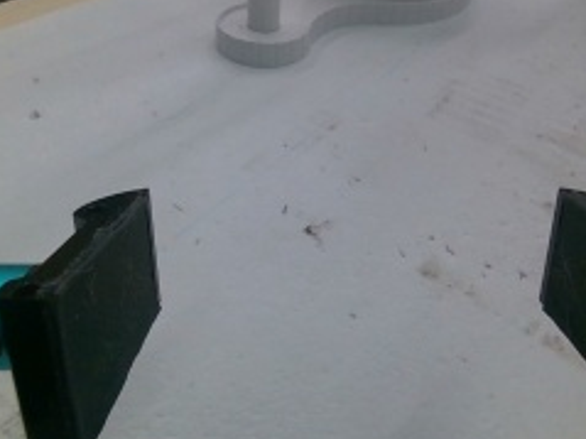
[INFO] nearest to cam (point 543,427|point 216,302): point 543,427
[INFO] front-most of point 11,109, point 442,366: point 442,366
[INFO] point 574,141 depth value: 11.2 in
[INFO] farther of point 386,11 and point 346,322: point 386,11
